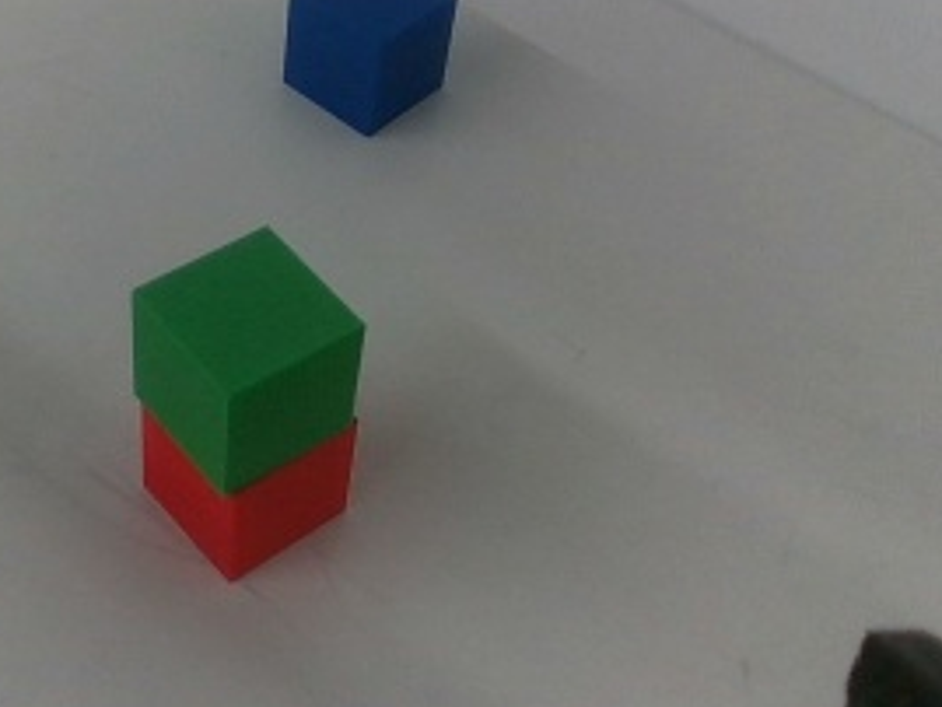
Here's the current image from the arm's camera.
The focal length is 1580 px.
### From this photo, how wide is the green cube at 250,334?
The real width of the green cube at 250,334 is roughly 2.7 inches.

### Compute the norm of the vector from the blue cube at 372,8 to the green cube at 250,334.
Taking depth into account, the blue cube at 372,8 and the green cube at 250,334 are 9.2 inches apart.

